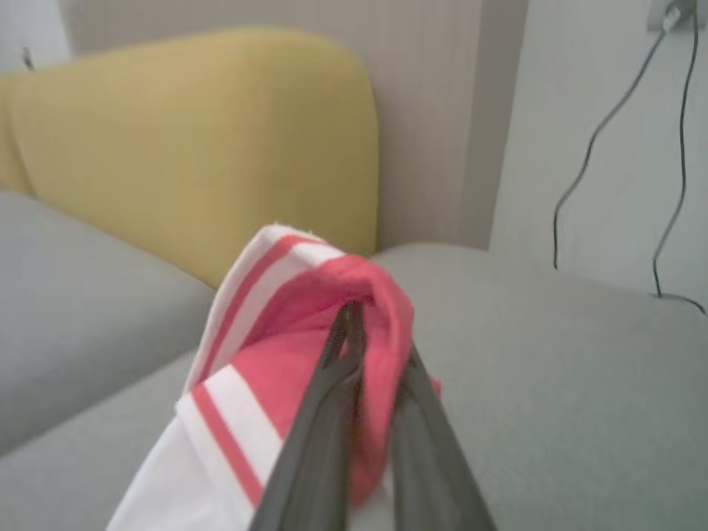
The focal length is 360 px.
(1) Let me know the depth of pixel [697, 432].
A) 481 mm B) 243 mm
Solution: B) 243 mm
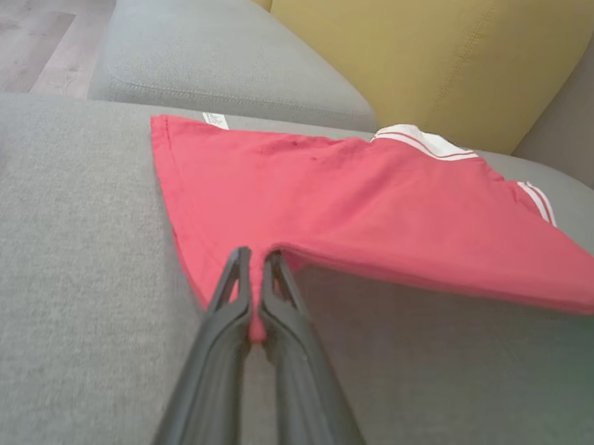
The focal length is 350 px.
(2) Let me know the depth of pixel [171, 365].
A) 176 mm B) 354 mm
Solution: A) 176 mm
